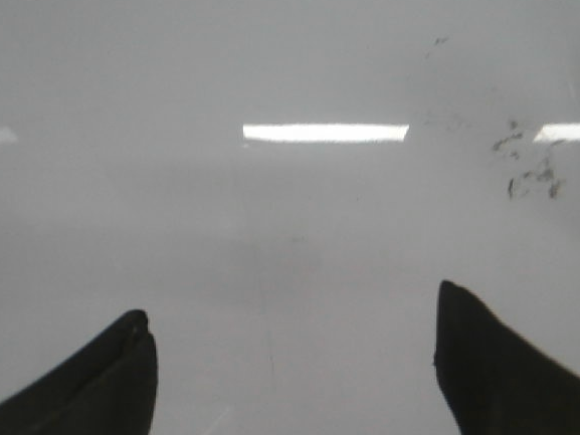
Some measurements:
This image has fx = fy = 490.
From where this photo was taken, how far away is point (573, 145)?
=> Point (573, 145) sits 364mm from the camera.
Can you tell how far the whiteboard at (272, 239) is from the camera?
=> The whiteboard at (272, 239) appears at a camera distance of 372mm.
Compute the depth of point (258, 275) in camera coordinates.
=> The estimated depth of point (258, 275) from the camera is 376mm.
